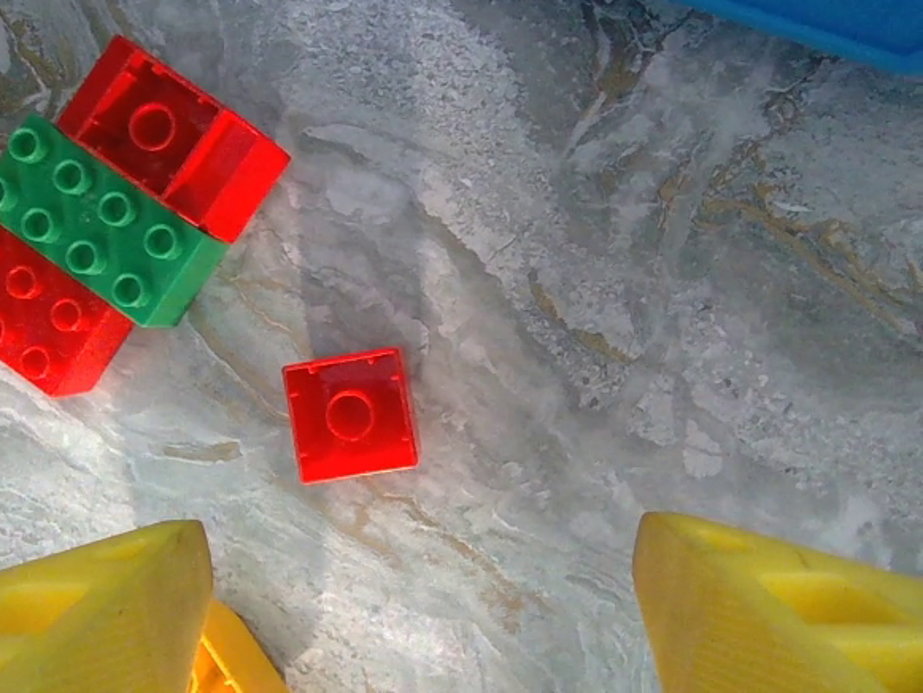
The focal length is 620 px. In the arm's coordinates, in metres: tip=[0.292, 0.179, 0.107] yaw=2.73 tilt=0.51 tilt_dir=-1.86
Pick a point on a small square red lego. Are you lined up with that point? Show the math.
Small square red lego: at (350, 414)
Where the gripper would land: (444, 450)
Offset right in the image ≈ -0.023 m
Offset up in the image ≈ 0.013 m
Image right, in the arm's axes = (cos(yaw), sin(yaw)) = (cos(2.73), sin(2.73)) = (-0.916, 0.400)
Image up, in the arm's axes = (-sin(yaw), cos(yaw)) = (-0.400, -0.916)
Move = offset right * image right + offset up * image up = -0.023 * (-0.916, 0.400) + 0.013 * (-0.400, -0.916) = (0.016, -0.021) m
Goal = tip + move = (0.292, 0.179) + (0.016, -0.021) = (0.308, 0.158) m
Distance to move = sqrt(0.016^2 + (-0.021)^2) = 0.026 m
Lined up (within 0.02 m)? 0.026 >= 0.02, so no
